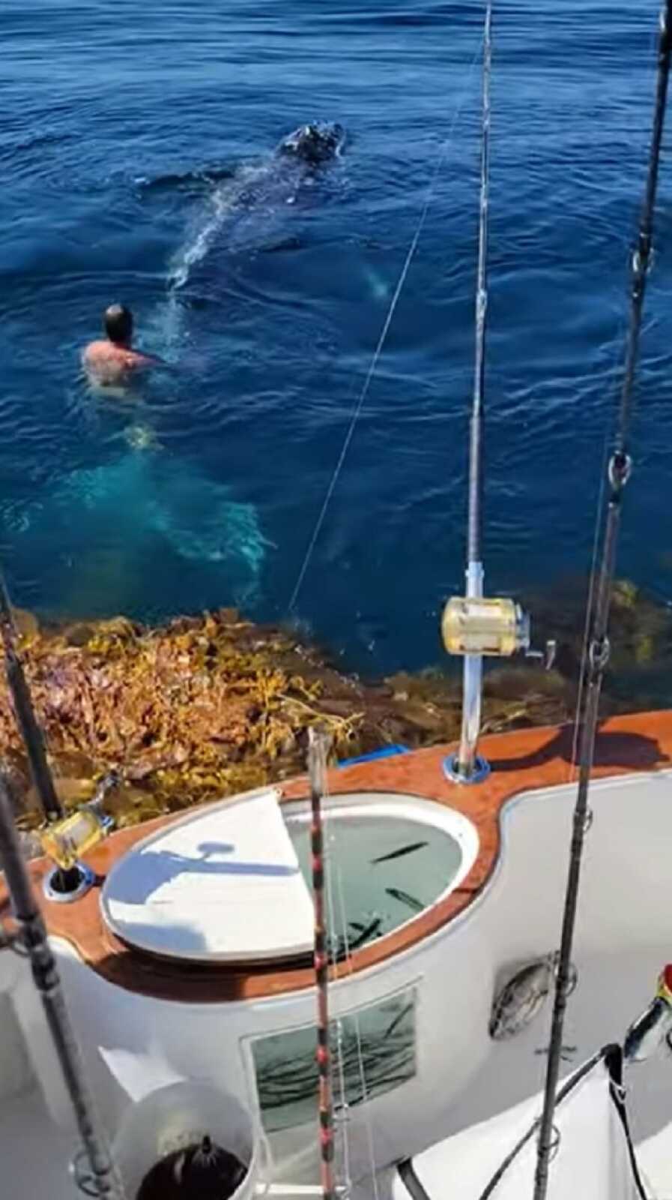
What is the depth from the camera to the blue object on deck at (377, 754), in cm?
533.0
